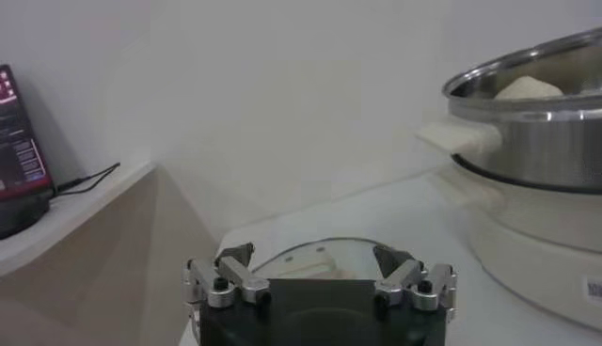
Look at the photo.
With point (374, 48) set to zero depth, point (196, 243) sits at 6.0 in.
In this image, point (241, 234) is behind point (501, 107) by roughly 16.3 in.
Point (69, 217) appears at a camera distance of 16.6 in.
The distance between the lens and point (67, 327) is 30.9 in.
